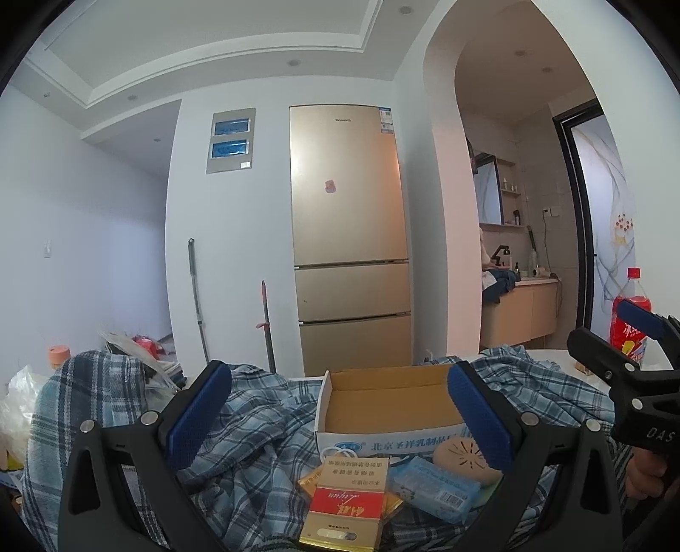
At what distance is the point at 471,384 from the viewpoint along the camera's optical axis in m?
0.09

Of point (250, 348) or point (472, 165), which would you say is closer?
point (472, 165)

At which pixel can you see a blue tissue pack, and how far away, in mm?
(433, 488), 155 mm

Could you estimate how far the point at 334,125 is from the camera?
1.09 m

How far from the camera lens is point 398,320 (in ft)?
3.89

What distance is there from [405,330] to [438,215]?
654mm

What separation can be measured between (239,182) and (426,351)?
1.64 meters

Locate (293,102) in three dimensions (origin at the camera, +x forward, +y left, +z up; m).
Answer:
(1.525, 0.338, 1.333)

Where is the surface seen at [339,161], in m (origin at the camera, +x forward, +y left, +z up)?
(1.106, 0.002, 0.576)

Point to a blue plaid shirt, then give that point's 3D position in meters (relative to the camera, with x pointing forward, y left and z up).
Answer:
(254, 442), at (0.254, 0.099, -0.182)

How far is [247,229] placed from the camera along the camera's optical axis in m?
1.56

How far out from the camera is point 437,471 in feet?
0.57

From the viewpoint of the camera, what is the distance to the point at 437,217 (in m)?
1.35

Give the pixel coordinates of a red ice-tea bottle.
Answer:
(624, 334)

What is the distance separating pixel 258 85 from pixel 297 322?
5.895 feet

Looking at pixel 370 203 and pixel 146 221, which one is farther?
pixel 146 221

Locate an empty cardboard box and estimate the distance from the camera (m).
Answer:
(389, 403), 0.384 m

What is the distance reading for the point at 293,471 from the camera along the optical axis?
23.3 centimetres

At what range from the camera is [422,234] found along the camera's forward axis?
5.107 ft

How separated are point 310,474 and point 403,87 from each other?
209.3cm

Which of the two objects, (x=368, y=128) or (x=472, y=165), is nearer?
(x=368, y=128)
